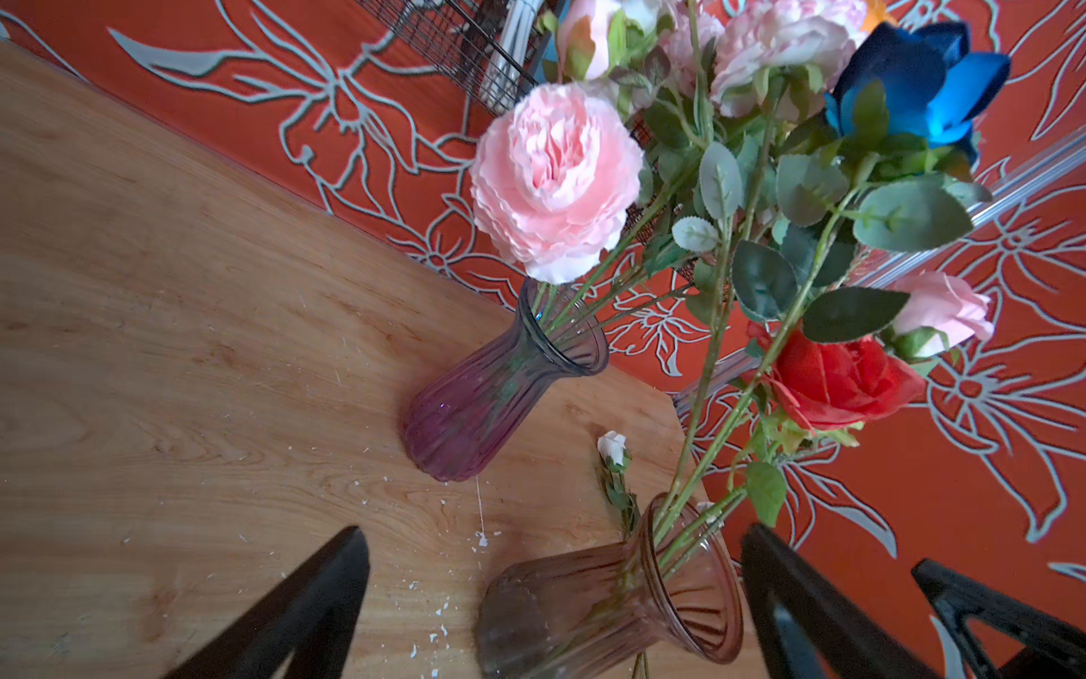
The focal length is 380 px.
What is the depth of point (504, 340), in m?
0.342
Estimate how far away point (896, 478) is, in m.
0.635
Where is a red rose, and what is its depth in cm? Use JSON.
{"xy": [839, 385], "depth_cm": 18.2}
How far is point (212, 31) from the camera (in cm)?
40.2
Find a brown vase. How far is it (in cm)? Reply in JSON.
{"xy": [574, 611], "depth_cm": 28.8}
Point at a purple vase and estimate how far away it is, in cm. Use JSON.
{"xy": [465, 413], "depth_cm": 35.7}
